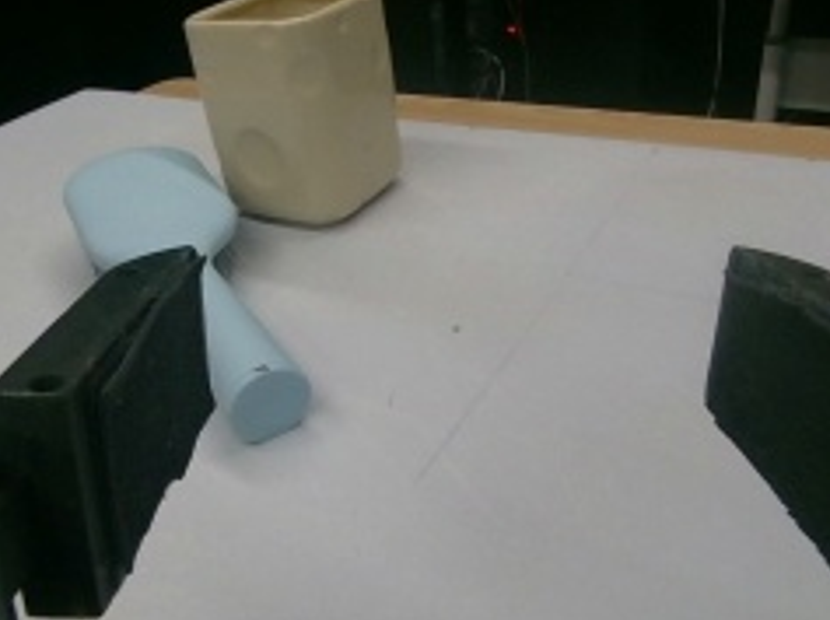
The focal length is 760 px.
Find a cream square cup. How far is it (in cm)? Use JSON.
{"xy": [288, 43], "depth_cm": 34.1}
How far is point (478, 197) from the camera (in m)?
0.41
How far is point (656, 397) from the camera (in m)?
0.26
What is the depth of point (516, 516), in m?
0.22
